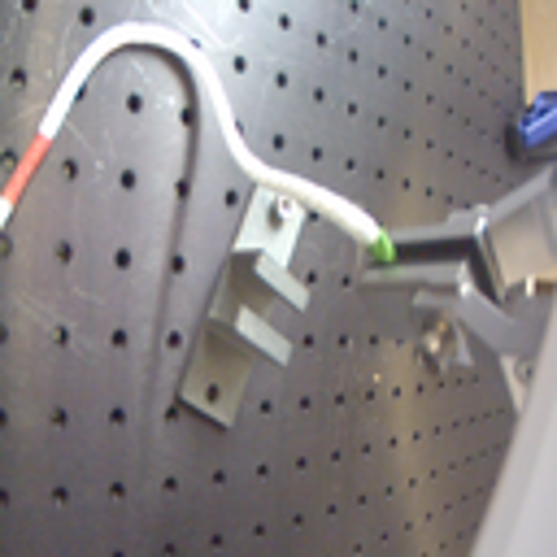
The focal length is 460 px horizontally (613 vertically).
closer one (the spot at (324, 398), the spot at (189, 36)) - the spot at (189, 36)
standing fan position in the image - not in frame
